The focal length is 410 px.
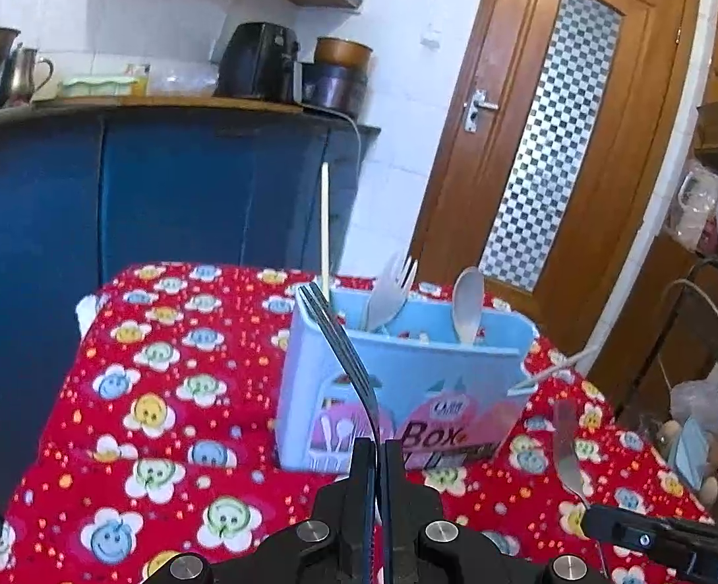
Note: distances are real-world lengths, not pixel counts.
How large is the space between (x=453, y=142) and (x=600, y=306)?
89.9 cm

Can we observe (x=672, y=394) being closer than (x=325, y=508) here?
No

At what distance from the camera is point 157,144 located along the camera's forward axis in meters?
0.672

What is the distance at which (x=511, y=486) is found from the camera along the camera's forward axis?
0.277m

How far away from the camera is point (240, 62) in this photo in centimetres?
112.3

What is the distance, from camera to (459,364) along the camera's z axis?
246 millimetres

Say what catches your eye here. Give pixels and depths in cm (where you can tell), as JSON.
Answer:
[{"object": "metal fork", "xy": [341, 348]}, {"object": "light blue utensil box", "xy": [404, 394], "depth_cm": 24.5}, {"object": "red smiley tablecloth", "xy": [160, 474], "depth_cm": 22.1}, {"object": "wooden door", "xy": [556, 157], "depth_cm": 139.2}]

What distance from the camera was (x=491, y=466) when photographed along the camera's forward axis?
29.5cm

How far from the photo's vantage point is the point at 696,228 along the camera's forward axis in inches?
38.22

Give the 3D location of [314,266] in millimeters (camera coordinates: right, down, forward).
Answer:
(-178, -101, 1617)

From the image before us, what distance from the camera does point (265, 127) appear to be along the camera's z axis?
0.969 m

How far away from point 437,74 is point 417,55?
0.401 feet

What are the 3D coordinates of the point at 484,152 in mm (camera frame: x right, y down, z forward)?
(476, -556, 1474)

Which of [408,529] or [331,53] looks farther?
[331,53]

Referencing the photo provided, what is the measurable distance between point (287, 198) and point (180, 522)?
1.122m

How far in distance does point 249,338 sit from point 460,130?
1380mm

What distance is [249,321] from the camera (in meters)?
0.416

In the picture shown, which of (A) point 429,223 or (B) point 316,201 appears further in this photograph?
(A) point 429,223
